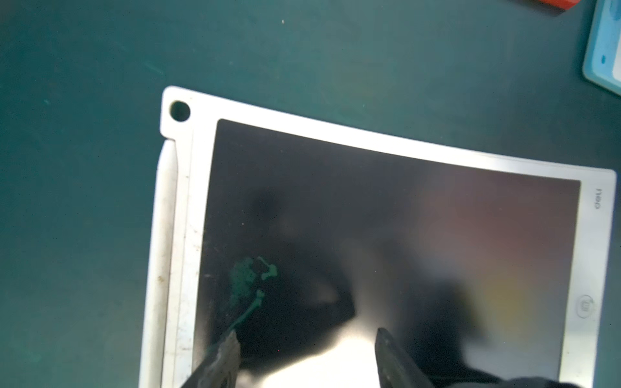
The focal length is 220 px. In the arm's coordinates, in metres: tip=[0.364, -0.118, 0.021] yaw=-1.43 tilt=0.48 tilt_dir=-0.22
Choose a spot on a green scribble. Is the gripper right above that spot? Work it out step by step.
Green scribble: pixel (249, 278)
Where the gripper would land: (303, 323)
Gap right in the image ≈ -0.025 m
Gap up in the image ≈ 0.021 m
Image right, in the arm's axes = (cos(yaw), sin(yaw)) = (cos(-1.43), sin(-1.43)) = (0.140, -0.990)
Image up, in the arm's axes = (-sin(yaw), cos(yaw)) = (0.990, 0.140)
Move = gap right * image right + gap up * image up = -0.025 * (0.140, -0.990) + 0.021 * (0.990, 0.140) = (0.017, 0.028) m
New position = tip + move = (0.364, -0.118) + (0.017, 0.028) = (0.381, -0.090) m
Distance to move = sqrt(0.017^2 + 0.028^2) = 0.033 m
Lined up (within 0.02 m)? 0.033 >= 0.02, so no
